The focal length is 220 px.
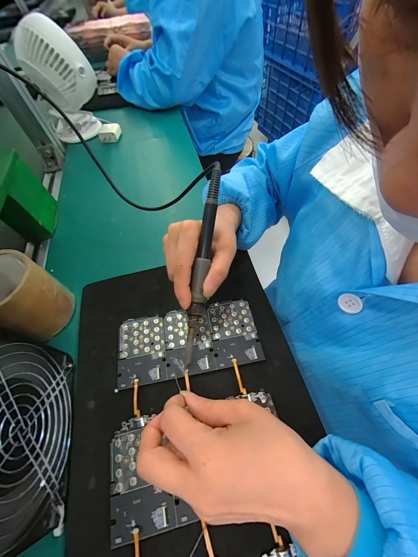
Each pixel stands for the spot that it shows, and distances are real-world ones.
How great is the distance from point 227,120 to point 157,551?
0.91 metres

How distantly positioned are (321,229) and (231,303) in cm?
13.5

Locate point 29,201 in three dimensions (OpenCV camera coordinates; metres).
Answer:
(-0.280, -0.119, 0.346)

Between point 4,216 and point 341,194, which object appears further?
point 4,216

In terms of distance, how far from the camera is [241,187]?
0.29 m

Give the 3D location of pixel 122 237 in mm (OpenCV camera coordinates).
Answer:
(-148, -70, 381)

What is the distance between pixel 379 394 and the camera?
0.18 meters

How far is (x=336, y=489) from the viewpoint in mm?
144

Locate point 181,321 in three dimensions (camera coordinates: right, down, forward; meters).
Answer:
(-0.034, 0.055, 0.280)

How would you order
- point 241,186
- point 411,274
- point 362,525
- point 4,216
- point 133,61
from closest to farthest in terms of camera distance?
point 362,525 < point 411,274 < point 241,186 < point 4,216 < point 133,61

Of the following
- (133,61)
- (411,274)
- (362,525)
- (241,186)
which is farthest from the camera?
(133,61)

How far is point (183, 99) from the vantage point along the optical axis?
0.61m

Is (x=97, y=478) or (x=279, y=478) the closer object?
(x=279, y=478)

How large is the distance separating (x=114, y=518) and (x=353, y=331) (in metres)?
0.27

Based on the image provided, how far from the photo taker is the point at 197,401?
0.19 meters

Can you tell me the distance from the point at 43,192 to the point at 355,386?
0.53 metres

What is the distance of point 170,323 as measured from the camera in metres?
0.28

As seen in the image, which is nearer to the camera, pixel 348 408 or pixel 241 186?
pixel 348 408

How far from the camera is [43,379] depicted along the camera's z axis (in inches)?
8.40

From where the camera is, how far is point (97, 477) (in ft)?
0.68

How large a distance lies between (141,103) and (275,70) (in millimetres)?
1051

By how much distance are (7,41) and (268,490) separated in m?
1.80

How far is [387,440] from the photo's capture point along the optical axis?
0.19 meters
